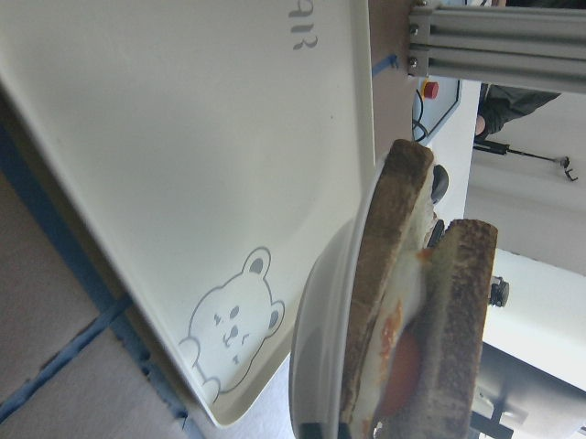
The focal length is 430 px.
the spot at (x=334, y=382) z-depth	4.7 inches
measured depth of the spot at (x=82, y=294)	7.4 inches
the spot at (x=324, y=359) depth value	4.9 inches
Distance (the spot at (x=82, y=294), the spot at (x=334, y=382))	5.0 inches
